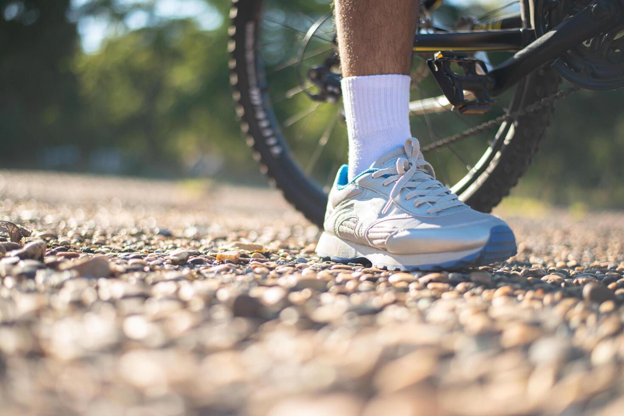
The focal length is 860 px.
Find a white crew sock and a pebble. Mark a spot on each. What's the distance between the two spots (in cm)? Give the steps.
White crew sock: at (375, 116), depth ≈ 128.7 cm
Pebble: at (89, 267), depth ≈ 107.5 cm
Difference across the image ≈ 43.0 cm
Depth difference = 128.7 - 107.5 = 21.2 cm
Straight-line distance = √(difference across the image² + depth difference²) = √(43.0² + 21.2²) = 47.9 cm
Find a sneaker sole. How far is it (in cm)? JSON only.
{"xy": [423, 260], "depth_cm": 117.6}
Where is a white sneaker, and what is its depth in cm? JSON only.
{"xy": [408, 220], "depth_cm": 118.7}
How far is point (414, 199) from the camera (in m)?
1.20
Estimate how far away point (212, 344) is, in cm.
85.4
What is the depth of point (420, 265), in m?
1.18
